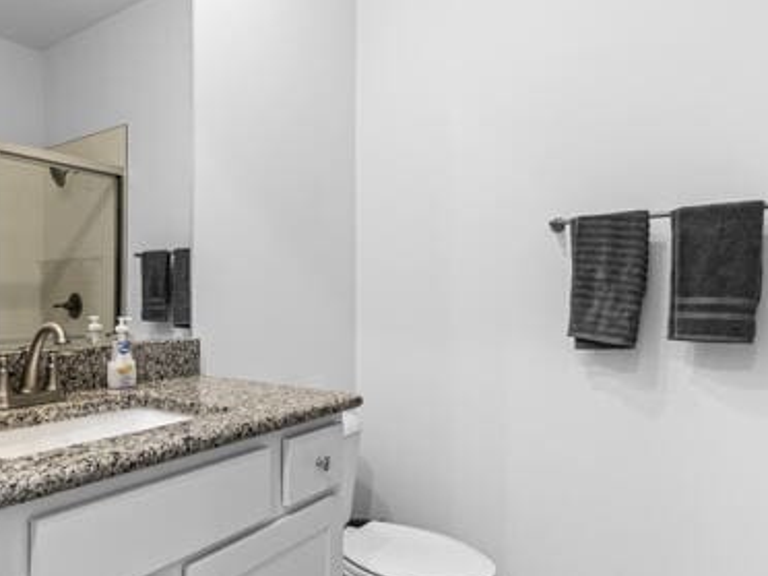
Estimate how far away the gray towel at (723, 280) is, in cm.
151.7
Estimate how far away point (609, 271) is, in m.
1.682
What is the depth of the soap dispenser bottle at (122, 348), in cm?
148.9
